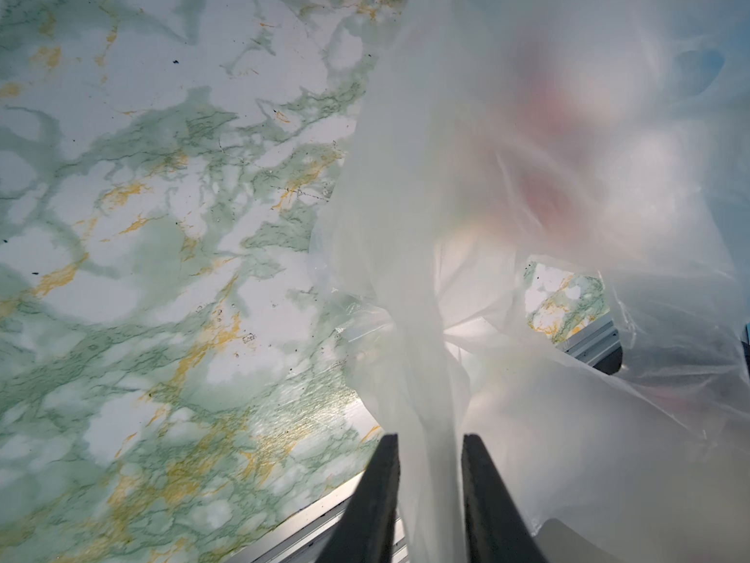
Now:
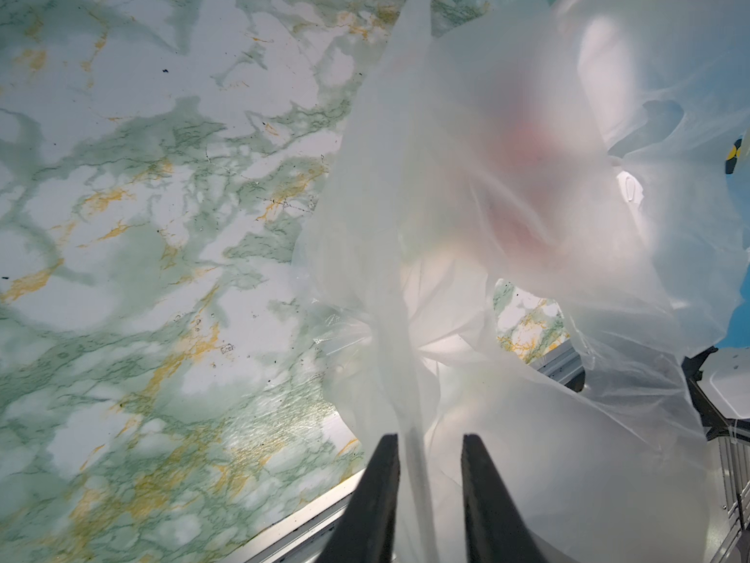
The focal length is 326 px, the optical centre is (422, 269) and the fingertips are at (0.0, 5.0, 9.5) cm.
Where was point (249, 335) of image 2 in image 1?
[270, 324]
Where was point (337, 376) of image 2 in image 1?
[358, 363]
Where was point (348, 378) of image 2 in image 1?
[369, 366]
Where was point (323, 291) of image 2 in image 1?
[341, 280]
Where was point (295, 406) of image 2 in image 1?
[318, 393]
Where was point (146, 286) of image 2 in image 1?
[167, 278]
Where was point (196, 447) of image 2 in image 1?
[223, 435]
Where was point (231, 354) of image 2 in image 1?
[253, 343]
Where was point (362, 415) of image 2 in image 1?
[385, 402]
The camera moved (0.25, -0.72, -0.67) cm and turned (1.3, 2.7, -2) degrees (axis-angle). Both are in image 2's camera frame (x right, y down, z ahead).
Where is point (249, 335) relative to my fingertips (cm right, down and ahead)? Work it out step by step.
Same point in image 1: (270, 324)
Lens distortion: small
Corrected for the turn = (270, 324) rotated by (-1.3, -2.7, 2) degrees = (248, 327)
Disparity in y = 327 − 335 = -8 px, too small to triangulate
Depth by eye ≈ 28.4 cm
Right of the camera ≈ -15.1 cm
Down from the camera ≈ 5.4 cm
From the fingertips = (right, down, depth) − fingertips = (-15.1, 5.4, 28.4) − (0.0, 5.0, 9.5) = (-15.1, 0.4, 18.9) cm
Between the fingers? no
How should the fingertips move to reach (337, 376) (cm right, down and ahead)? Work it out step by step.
Same point in image 1: (358, 363)
Lens distortion: small
Corrected for the turn = (358, 363) rotated by (-1.3, -2.7, 2) degrees = (338, 370)
Disparity in y = 370 − 376 = -6 px, too small to triangulate
Depth by eye ≈ 31.6 cm
Right of the camera ≈ -8.3 cm
Down from the camera ≈ 9.8 cm
From the fingertips = (right, down, depth) − fingertips = (-8.3, 9.8, 31.6) − (0.0, 5.0, 9.5) = (-8.3, 4.8, 22.1) cm
Between the fingers? no
